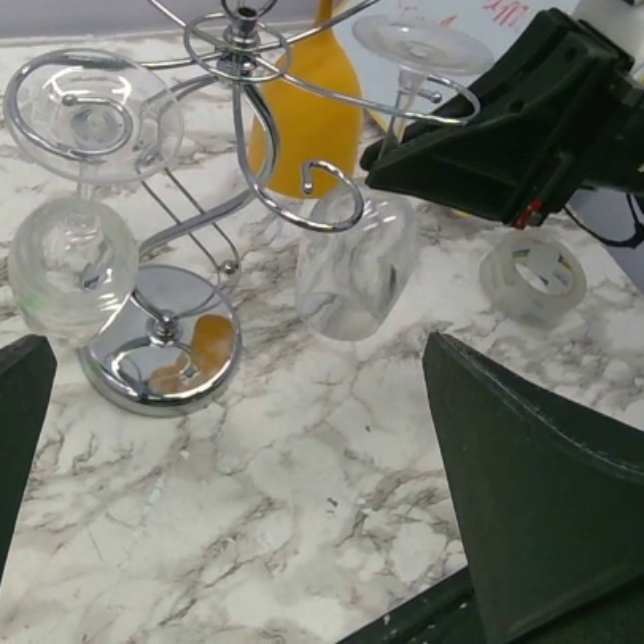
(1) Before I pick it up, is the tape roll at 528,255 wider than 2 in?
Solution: Yes.
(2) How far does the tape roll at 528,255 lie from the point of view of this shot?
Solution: Its depth is about 28.4 in.
